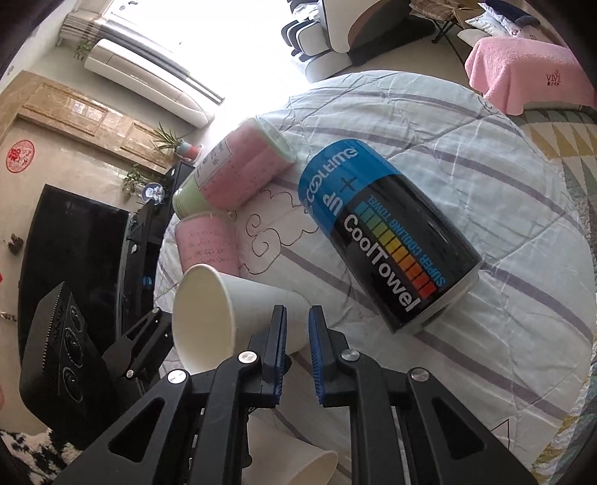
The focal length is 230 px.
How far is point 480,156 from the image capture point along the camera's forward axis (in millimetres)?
120

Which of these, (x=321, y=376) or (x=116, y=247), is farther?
(x=116, y=247)

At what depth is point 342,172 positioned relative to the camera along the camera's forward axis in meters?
0.119

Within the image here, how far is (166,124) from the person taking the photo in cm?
189.6

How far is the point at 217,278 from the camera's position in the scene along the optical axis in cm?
11.6

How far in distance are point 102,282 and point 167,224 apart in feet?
2.265

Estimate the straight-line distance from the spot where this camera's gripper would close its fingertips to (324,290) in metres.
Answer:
0.053

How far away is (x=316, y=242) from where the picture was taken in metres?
0.189

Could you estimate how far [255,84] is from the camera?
181.7 centimetres

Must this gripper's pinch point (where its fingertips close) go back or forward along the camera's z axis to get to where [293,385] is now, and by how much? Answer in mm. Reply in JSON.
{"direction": "forward", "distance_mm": 41}

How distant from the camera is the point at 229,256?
21.2cm

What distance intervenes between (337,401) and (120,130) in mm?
2475

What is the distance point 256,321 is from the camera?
0.383 feet

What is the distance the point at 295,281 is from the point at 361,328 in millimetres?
68

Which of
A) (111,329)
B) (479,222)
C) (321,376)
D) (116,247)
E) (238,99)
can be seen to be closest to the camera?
(321,376)

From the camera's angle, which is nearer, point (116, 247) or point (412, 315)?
point (412, 315)

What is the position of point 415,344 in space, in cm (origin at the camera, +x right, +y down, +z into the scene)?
(7.9, 5.8, 12.8)

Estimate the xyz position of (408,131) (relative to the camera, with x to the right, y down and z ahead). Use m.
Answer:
(0.097, -0.106, 0.158)

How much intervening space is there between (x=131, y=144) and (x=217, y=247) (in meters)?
2.218

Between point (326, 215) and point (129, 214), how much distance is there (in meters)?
1.889

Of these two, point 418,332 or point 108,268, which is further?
point 108,268

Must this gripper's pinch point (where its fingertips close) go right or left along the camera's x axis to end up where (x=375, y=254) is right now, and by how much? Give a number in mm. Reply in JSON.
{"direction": "right", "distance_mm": 37}

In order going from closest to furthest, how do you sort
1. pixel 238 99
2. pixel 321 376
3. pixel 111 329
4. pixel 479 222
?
pixel 321 376 → pixel 479 222 → pixel 111 329 → pixel 238 99

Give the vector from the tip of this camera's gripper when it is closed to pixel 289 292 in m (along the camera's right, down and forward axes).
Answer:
(-0.005, -0.009, 0.042)

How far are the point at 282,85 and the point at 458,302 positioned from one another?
204.8cm

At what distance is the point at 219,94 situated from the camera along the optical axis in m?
2.073

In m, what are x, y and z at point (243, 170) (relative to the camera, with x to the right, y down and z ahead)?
(-0.047, -0.079, 0.199)
